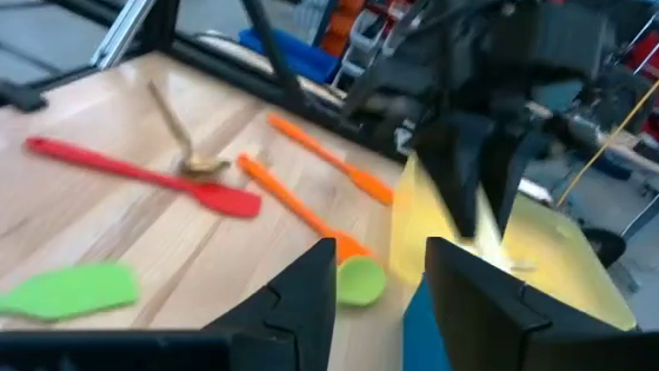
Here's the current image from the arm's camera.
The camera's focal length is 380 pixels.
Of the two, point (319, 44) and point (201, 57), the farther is point (319, 44).
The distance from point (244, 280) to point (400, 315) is one hundred forty-seven millimetres.
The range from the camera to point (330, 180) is four hundred eighty millimetres.
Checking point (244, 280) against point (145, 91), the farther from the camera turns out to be point (145, 91).
